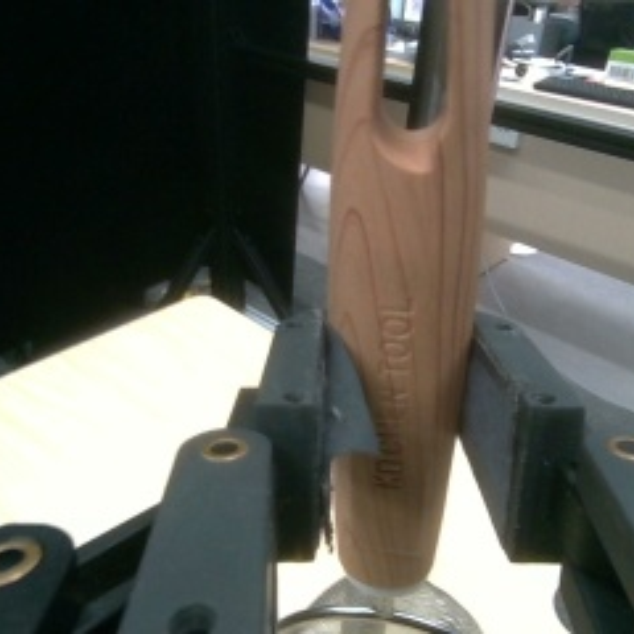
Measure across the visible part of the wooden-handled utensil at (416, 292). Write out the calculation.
Physical size: about 2.3 cm
Opposite edges: (329, 288), (474, 296)
Apparent size = sqrt((474 - 329)^2 + (296 - 288)^2) = 145 px
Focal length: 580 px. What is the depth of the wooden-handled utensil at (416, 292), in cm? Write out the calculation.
Depth = focal length * physical size / apparent size = 580 * 2.3 / 145 = 9.2 cm
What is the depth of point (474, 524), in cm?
46.2
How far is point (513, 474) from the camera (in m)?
0.077
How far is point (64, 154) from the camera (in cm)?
106.2
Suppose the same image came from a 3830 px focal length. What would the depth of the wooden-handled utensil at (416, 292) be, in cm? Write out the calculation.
Depth = focal length * physical size / apparent size = 3830 * 2.3 / 145 = 60.8 cm
